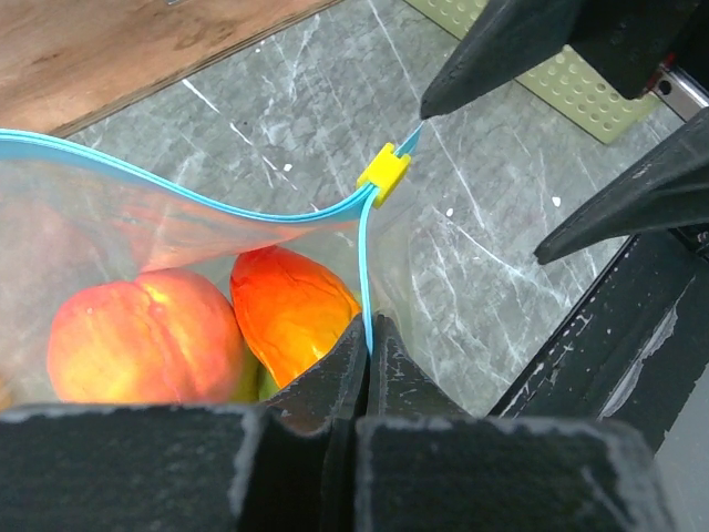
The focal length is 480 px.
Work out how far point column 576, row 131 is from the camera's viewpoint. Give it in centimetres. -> Looks like 45.9cm.
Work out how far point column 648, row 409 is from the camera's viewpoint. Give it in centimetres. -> Looks like 37.0cm.
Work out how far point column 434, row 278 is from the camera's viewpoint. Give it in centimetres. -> Looks like 39.0cm.
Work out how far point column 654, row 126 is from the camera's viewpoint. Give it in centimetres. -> Looks like 47.5cm.
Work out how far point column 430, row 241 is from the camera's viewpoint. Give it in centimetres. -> Looks like 40.0cm.
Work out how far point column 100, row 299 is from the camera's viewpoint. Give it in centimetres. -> Looks like 20.1cm.
